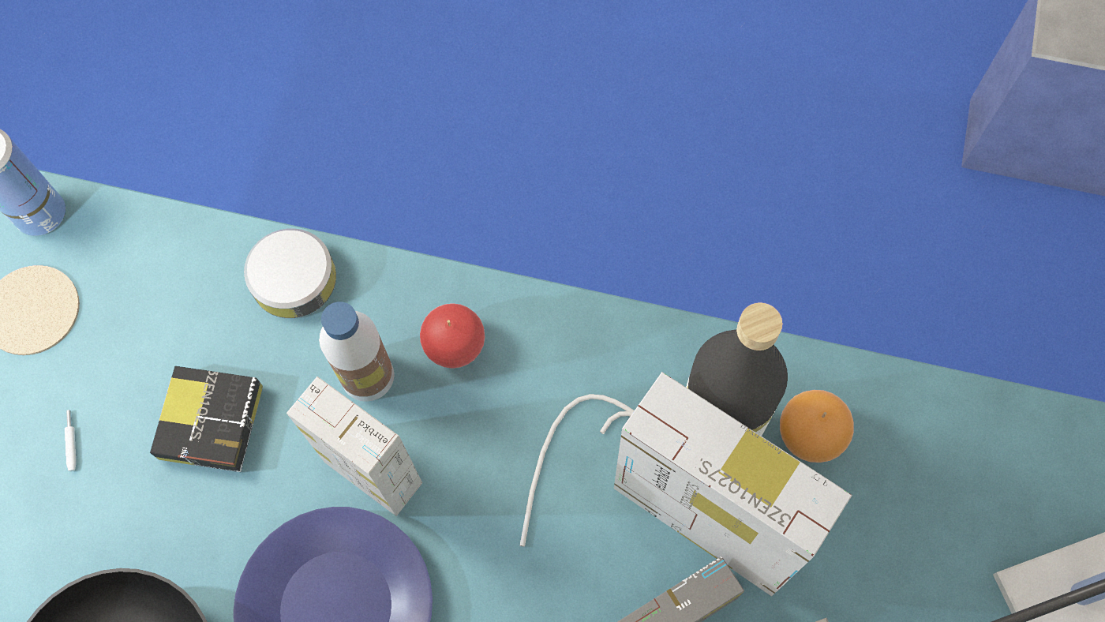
Query: Does the width of the box at (207, 418) exceed 5.3 centimetres? Reply YES or NO.
Result: YES.
Query: distance camera the coaster at (35, 309)
Result: Roughly 118.1 centimetres.
